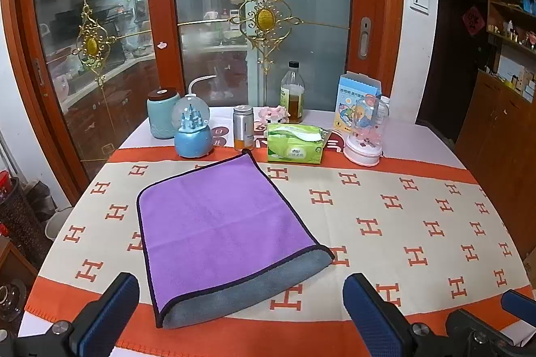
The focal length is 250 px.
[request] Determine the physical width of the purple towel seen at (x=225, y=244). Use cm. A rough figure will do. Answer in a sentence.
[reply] The real width of the purple towel seen at (x=225, y=244) is roughly 29 cm.
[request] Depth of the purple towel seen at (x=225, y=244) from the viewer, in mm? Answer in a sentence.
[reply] Seen from the camera, the purple towel seen at (x=225, y=244) lies at a depth of 425 mm.
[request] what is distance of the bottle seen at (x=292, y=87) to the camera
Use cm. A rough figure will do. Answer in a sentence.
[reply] From the lens, the bottle seen at (x=292, y=87) is about 68 cm away.
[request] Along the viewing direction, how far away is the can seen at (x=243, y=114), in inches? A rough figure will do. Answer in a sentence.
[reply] The distance from the camera to the can seen at (x=243, y=114) is 23 in.
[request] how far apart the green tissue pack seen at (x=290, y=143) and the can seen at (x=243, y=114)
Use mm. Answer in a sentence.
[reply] The green tissue pack seen at (x=290, y=143) and the can seen at (x=243, y=114) sit about 135 mm from each other.
